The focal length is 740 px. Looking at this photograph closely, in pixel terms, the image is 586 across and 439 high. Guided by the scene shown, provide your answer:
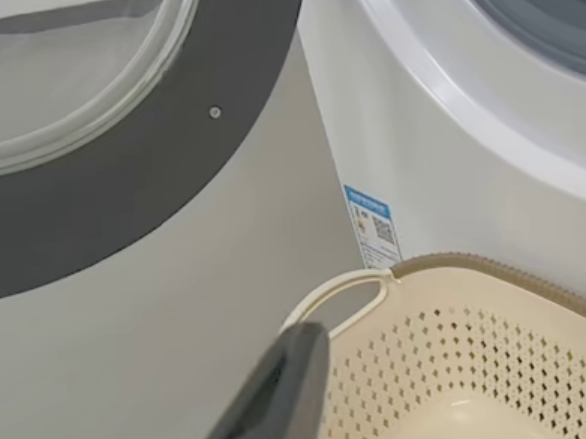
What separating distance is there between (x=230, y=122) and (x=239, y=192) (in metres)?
0.466

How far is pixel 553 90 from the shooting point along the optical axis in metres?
0.442

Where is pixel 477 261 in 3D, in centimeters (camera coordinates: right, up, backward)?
(13.9, -3.2, -54.1)

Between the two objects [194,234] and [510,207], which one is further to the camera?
[194,234]

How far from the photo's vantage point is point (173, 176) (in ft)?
1.719

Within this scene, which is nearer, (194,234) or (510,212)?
(510,212)

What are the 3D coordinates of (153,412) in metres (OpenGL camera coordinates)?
(-0.119, -0.173, -0.694)

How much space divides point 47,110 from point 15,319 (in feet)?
1.491

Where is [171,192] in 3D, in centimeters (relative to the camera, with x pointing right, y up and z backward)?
(-7.9, 1.8, -53.1)

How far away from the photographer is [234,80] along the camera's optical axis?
50.8cm

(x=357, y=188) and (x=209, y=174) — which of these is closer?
(x=209, y=174)

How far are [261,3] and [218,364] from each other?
0.361m

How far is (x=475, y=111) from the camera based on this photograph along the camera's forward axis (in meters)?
0.500

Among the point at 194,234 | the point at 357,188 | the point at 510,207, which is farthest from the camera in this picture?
the point at 194,234

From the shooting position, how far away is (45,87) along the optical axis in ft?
1.542

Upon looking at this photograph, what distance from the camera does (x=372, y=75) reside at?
0.562 meters

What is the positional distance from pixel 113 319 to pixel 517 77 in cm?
53.3

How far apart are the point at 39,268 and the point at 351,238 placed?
38.7 cm

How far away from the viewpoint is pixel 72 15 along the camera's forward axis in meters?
0.458

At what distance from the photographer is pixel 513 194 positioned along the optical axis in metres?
0.497

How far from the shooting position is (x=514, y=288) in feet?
1.704

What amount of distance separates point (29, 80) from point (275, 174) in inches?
21.78

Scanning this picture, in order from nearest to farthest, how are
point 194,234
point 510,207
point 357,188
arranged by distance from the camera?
point 510,207
point 357,188
point 194,234
